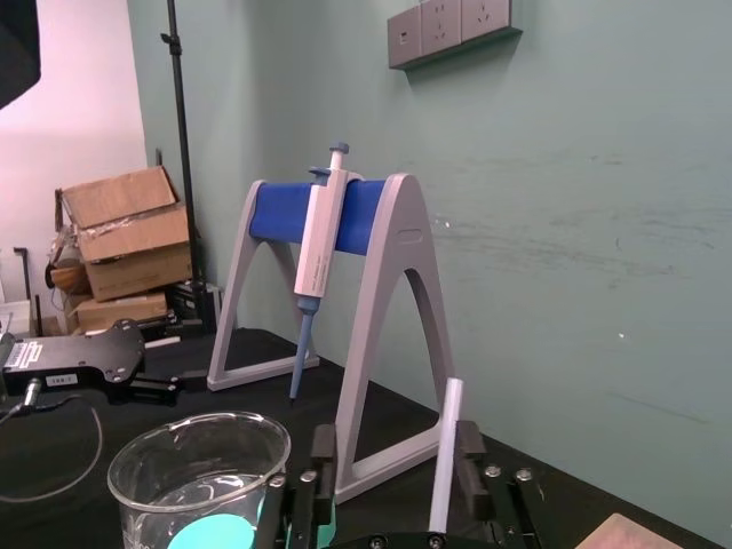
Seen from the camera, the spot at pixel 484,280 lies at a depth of 78.4cm.
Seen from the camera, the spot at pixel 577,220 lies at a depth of 64.3cm.
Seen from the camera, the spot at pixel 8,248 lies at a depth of 214.0cm.
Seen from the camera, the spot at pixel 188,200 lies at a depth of 110.4cm.
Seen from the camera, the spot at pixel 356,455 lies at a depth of 45.6cm.
